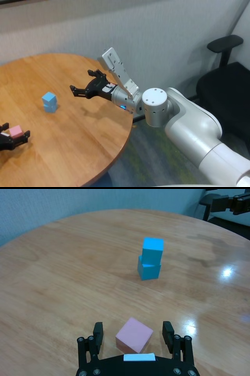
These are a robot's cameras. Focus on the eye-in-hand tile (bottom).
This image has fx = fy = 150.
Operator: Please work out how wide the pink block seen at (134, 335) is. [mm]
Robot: To grasp the pink block seen at (134, 335), the gripper must open about 31mm.
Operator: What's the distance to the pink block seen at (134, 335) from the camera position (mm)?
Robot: The image puts the pink block seen at (134, 335) at a depth of 163mm.
